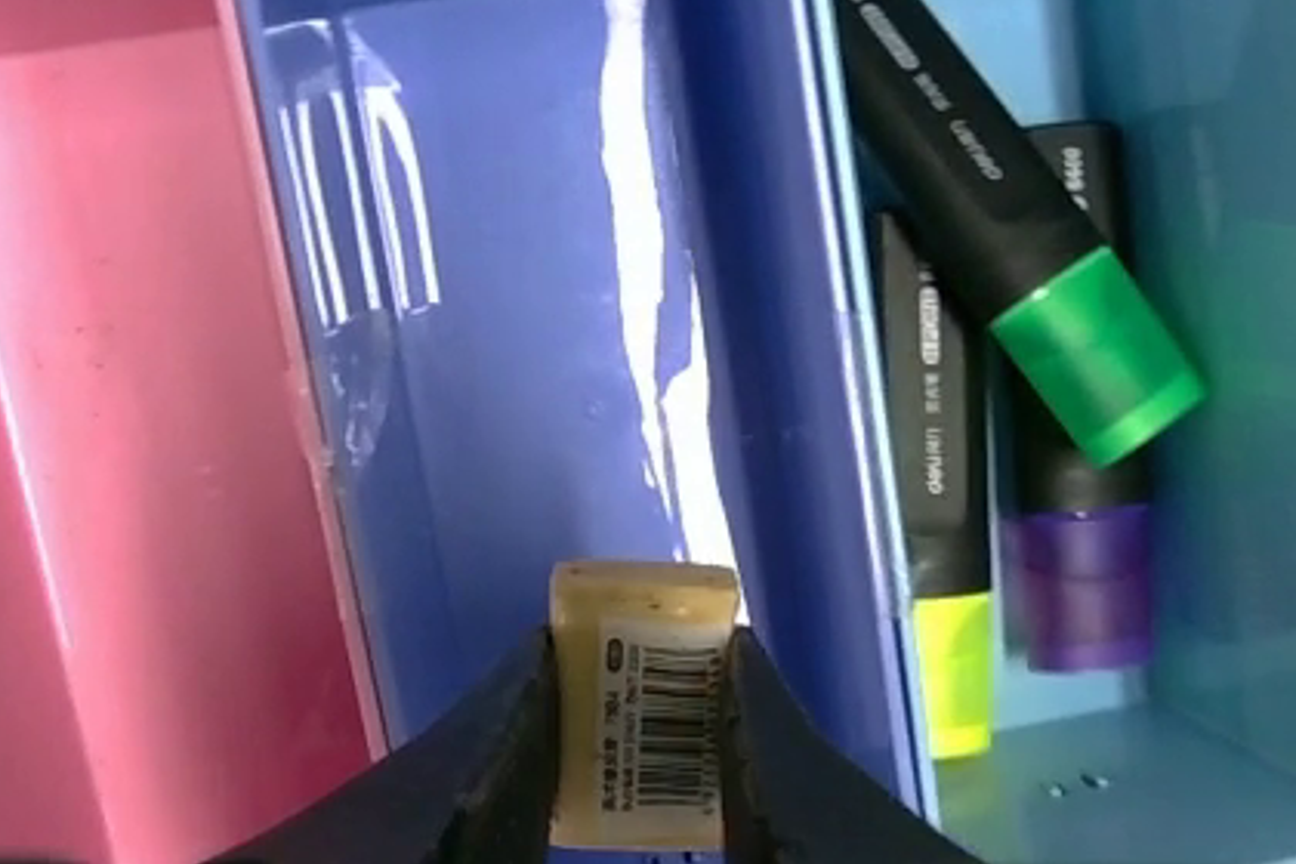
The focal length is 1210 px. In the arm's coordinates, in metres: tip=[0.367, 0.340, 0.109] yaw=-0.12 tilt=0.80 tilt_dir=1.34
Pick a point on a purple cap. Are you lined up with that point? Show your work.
Purple cap: pixel (1078, 569)
Spot straight below the gripper: (640, 652)
Gap right in the image ≈ 0.090 m
Gap up in the image ≈ 0.000 m
Image right, in the arm's axes = (cos(yaw), sin(yaw)) = (cos(-0.12), sin(-0.12)) = (0.993, -0.120)
Image up, in the arm's axes = (-sin(yaw), cos(yaw)) = (0.120, 0.993)
Move = gap right · image right + gap up · image up = 0.090 · (0.993, -0.120) + 0.000 · (0.120, 0.993) = (0.089, -0.011) m
New position = tip + move = (0.367, 0.340) + (0.089, -0.011) = (0.456, 0.329) m
Length of the move = √(0.089² + (-0.011)²) = 0.090 m
Lined up (within 0.02 m)? 0.090 ≥ 0.02, so no
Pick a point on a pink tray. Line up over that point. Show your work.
Pink tray: pixel (7, 353)
Spot straight below the gripper: (640, 652)
Gap right in the image ≈ -0.112 m
Gap up in the image ≈ 0.040 m
Image right, in the arm's axes = (cos(yaw), sin(yaw)) = (cos(-0.12), sin(-0.12)) = (0.993, -0.120)
Image up, in the arm's axes = (-sin(yaw), cos(yaw)) = (0.120, 0.993)
Move = gap right · image right + gap up · image up = -0.112 · (0.993, -0.120) + 0.040 · (0.120, 0.993) = (-0.106, 0.053) m
New position = tip + move = (0.367, 0.340) + (-0.106, 0.053) = (0.261, 0.393) m
Length of the move = √((-0.106)² + 0.053²) = 0.119 m
Lined up before the move (within 0.02 m)? 0.119 ≥ 0.02, so no
